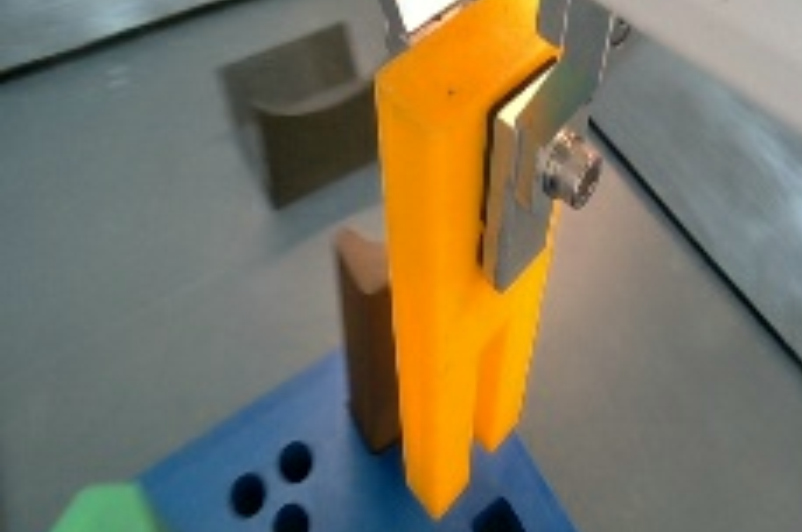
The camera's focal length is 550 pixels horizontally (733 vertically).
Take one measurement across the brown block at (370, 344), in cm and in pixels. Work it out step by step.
Actual size ≈ 10.2 cm
Opposite edges: (360, 234), (380, 450)
Apparent size = √((380 − 360)² + (450 − 234)²) = 217 px
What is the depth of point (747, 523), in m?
0.343
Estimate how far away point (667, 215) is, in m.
0.465
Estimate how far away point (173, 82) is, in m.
0.501
